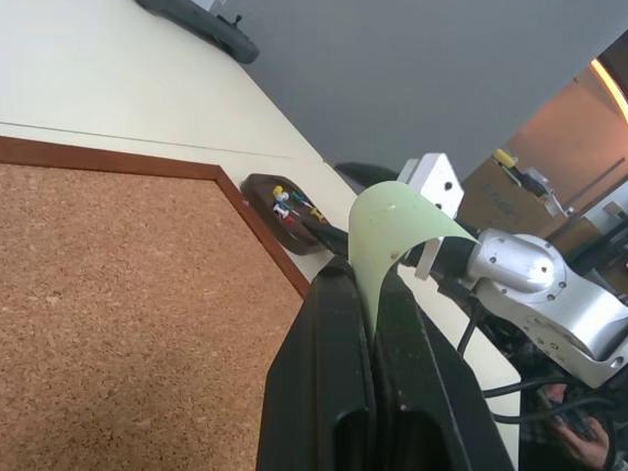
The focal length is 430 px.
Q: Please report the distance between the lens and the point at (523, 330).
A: Roughly 29.5 centimetres from the viewpoint.
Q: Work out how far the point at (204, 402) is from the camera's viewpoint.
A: The depth is 18.9 centimetres.
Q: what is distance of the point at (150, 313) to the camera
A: Estimated at 20.4 centimetres.
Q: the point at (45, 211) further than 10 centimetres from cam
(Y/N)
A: Y.
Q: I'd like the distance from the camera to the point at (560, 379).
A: Estimated at 31.4 centimetres.
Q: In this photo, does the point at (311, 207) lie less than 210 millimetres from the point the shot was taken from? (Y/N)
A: N.
